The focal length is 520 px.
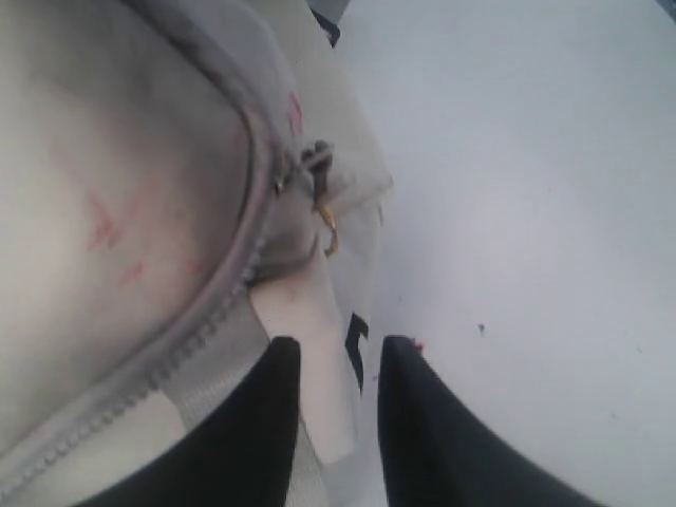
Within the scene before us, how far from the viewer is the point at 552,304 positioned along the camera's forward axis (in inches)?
12.28

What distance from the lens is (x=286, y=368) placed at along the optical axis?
0.10 metres

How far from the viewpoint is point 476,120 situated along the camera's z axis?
348mm

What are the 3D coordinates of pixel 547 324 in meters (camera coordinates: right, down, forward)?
(0.123, 0.055, 0.306)

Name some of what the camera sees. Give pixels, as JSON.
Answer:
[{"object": "zipper slider", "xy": [318, 168]}]

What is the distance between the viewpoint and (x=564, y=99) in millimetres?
383

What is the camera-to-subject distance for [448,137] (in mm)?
336

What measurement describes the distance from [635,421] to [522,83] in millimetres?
231

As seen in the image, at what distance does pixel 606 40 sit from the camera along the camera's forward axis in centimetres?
43.2

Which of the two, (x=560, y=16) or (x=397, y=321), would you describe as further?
(x=560, y=16)

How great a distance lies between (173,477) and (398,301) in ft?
0.74

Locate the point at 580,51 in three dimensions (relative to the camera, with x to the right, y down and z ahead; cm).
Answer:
(19.2, -14.1, 41.4)

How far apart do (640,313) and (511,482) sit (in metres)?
0.31

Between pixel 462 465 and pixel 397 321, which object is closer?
pixel 462 465

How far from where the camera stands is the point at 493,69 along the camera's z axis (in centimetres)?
37.3

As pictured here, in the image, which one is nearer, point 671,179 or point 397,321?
point 397,321

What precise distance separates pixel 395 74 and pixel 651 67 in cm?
24.5

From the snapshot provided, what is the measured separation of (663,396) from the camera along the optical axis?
312mm
